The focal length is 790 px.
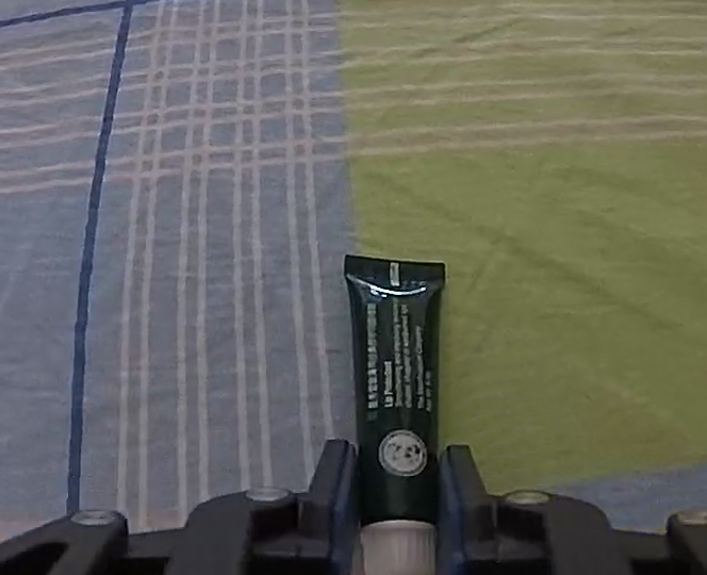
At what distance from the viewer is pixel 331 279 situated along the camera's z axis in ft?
0.654

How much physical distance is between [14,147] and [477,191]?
139 mm

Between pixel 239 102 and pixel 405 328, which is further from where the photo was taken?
pixel 239 102

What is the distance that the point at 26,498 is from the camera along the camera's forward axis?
6.85 inches

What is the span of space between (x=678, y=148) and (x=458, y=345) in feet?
0.301

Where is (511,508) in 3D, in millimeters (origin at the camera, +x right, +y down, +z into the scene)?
(20, 29, 100)

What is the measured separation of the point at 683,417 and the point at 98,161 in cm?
17.3

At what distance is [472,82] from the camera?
0.750 feet

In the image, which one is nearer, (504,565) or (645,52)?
(504,565)

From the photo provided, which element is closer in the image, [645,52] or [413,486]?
[413,486]

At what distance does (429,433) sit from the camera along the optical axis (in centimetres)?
15.2

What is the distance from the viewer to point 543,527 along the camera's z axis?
3.66 inches

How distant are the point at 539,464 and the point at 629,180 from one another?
3.39 inches

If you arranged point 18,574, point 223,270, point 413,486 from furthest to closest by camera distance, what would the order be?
1. point 223,270
2. point 413,486
3. point 18,574

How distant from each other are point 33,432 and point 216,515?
107mm

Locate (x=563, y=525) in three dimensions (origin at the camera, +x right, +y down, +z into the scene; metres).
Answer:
(0.025, 0.029, 0.091)

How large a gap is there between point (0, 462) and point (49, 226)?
68mm

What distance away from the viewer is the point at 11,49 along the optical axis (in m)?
0.246

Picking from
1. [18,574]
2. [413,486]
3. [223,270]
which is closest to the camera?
[18,574]

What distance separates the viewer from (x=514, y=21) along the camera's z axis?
241 mm

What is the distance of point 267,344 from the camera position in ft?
0.629

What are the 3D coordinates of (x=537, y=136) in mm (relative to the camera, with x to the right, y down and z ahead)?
(52, -43, 219)

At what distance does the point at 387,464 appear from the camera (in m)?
0.147
